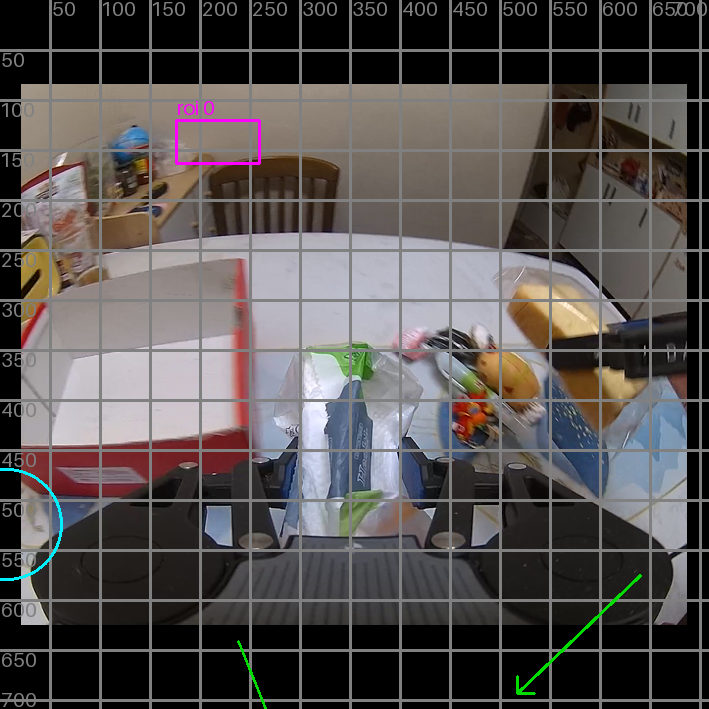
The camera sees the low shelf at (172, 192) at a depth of 710 millimetres.
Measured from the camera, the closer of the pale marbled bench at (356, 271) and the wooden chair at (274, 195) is the pale marbled bench.
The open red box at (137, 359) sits 350 millimetres from the camera.
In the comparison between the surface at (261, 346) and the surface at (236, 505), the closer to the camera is the surface at (236, 505).
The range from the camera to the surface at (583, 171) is 1818 millimetres.
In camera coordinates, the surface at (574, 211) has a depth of 2002 millimetres.
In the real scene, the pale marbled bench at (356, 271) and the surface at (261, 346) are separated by 213 millimetres, point to point.
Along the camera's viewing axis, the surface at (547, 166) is 2280 millimetres out.
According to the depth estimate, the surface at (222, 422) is 307 millimetres from the camera.
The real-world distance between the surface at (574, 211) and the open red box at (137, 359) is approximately 2859 millimetres.
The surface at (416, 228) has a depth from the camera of 1302 millimetres.
